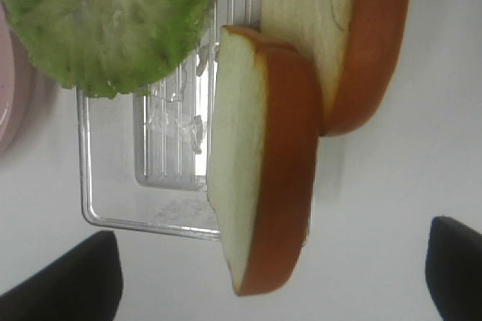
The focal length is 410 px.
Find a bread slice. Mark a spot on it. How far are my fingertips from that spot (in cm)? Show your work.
Where the fingertips would meet: at (266, 254), depth ≈ 12.0 cm
Bread slice: at (267, 119), depth ≈ 13.9 cm
Ahead = object depth − fingertip depth = 13.9 − 12.0 = 1.9 cm
Right of the fingertips ≈ 0.0 cm
Down from the fingertips ≈ -4.0 cm
Total distance = √(ahead² + right² + down²) = √(1.9² + 0.0² + (-4.0)²) = 4.4 cm
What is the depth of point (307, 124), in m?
0.141
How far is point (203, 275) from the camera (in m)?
0.303
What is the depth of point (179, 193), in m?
0.292
